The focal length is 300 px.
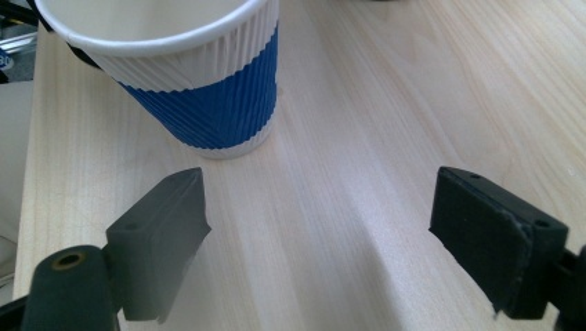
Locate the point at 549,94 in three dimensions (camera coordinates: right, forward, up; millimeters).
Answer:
(151, 175, 42)

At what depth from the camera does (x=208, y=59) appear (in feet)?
0.293

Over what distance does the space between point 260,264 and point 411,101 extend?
12.5 cm

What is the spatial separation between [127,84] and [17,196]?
24.8 centimetres

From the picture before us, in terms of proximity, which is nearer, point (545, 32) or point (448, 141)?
point (448, 141)

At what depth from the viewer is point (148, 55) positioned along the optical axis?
8.2 centimetres

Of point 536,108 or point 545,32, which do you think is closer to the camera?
point 536,108

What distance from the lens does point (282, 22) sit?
0.689 feet

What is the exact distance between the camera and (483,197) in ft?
0.251

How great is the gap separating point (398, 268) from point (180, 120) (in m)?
0.116

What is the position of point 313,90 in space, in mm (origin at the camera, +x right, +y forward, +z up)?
(13, 184, 46)

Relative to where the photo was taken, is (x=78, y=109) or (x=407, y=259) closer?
(x=407, y=259)

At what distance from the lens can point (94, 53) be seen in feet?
0.278

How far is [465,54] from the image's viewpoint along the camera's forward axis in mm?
191

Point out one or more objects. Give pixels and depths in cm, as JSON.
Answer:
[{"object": "cup", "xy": [201, 104], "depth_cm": 10.8}]

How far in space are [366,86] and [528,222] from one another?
134mm

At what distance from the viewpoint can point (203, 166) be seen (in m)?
0.164

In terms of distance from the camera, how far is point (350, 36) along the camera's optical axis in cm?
20.2
